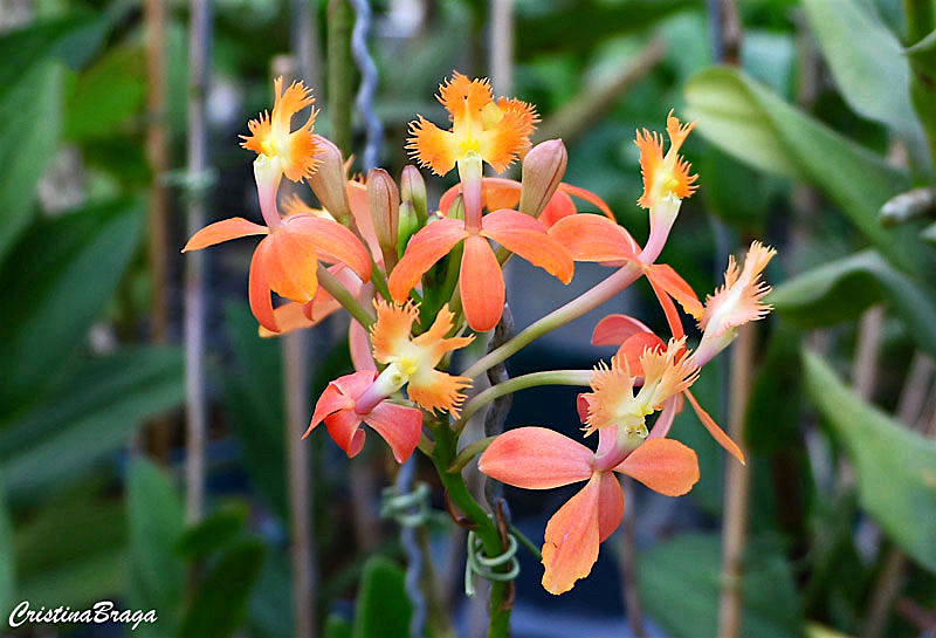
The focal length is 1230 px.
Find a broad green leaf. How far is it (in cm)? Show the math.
Pixel: (802, 153)
Edges: (692, 79), (923, 249)
Size in pixels = √((923 - 692)² + (249 - 79)²) = 287 px
True size ≈ 7.1 cm
Depth = focal length · true size / size in pixels = 1230 · 7.1 / 287 = 30.4 cm
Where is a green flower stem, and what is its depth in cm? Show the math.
Pixel: (558, 319)
Edges: (465, 375), (640, 269)
Size in pixels = √((640 - 465)² + (375 - 269)²) = 205 px
True size ≈ 3.2 cm
Depth = focal length · true size / size in pixels = 1230 · 3.2 / 205 = 19.2 cm
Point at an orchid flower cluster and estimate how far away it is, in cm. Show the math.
Pixel: (461, 302)
Edges: (246, 148), (742, 457)
Size in pixels = √((742 - 246)² + (457 - 148)²) = 584 px
True size ≈ 8.8 cm
Depth = focal length · true size / size in pixels = 1230 · 8.8 / 584 = 18.5 cm
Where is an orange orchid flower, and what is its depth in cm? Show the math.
Pixel: (288, 232)
Edges: (279, 80), (279, 330)
Size in pixels = 330 - 80 = 250 px
True size ≈ 3.7 cm
Depth = focal length · true size / size in pixels = 1230 · 3.7 / 250 = 18.2 cm
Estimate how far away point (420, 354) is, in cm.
17.5
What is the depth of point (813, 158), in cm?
29.8
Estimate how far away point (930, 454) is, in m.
0.300
